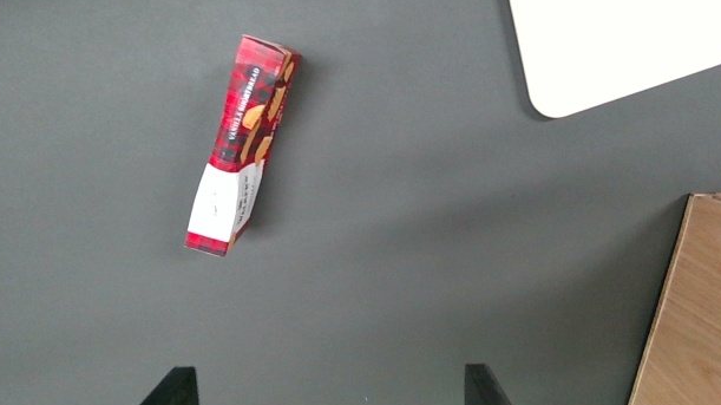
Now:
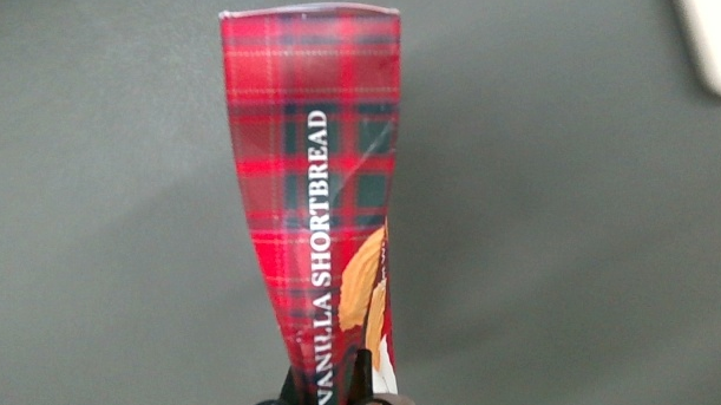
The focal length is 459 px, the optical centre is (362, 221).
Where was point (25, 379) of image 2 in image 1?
[70, 179]
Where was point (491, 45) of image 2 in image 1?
[391, 49]
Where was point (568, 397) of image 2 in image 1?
[401, 288]
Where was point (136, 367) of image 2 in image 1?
[137, 191]
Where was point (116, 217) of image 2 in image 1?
[148, 95]
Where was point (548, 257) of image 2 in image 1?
[404, 191]
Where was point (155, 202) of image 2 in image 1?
[173, 92]
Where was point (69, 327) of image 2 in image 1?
[104, 154]
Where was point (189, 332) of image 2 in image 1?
[174, 177]
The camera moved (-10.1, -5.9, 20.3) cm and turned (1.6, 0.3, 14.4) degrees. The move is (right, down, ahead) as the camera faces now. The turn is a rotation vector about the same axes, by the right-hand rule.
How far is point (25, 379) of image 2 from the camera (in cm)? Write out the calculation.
Match in image 1: (70, 179)
Lens distortion: small
Corrected for the turn = (70, 179) rotated by (-1.6, -0.3, -14.4) degrees = (67, 266)
Disparity in y = 266 - 379 = -113 px
Pixels from centre = 266 - 221 = 45 px
Depth = (focal length * move down - pixels from centre * move ahead) / disparity = (459 * (-5.9) - 45 * 20.3) / (-113) = (-2708.1 - 913.5) / (-113) = -3621.6 / (-113) = 32.0 cm
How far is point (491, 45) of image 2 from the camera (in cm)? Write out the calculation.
Match in image 1: (391, 49)
Lens distortion: small
Corrected for the turn = (391, 49) rotated by (-1.6, -0.3, -14.4) degrees = (347, 62)
Disparity in x = 347 - 491 = -144 px
Pixels from centre = 347 - 362 = -15 px
Depth = (focal length * move right - pixels from centre * move ahead) / disparity = (459 * (-10.1) - (-15) * 20.3) / (-144) = (-4635.9 - (-304.5)) / (-144) = -4331.4 / (-144) = 30.1 cm
